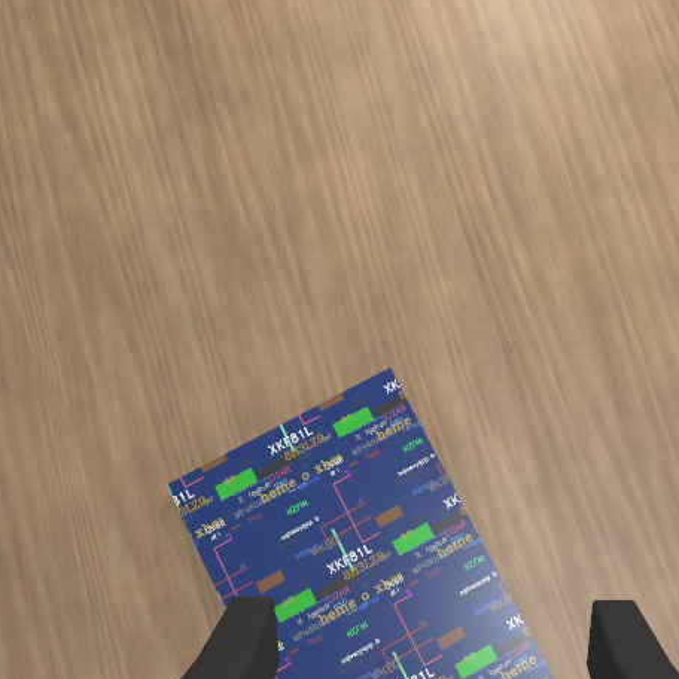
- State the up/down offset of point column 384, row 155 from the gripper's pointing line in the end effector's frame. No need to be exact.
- Estimate: 0.08 metres up.
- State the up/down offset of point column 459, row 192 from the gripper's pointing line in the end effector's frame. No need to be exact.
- Estimate: 0.06 metres up.
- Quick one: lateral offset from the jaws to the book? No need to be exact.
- About 0.04 metres to the left.
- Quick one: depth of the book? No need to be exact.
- Estimated at 0.40 metres.
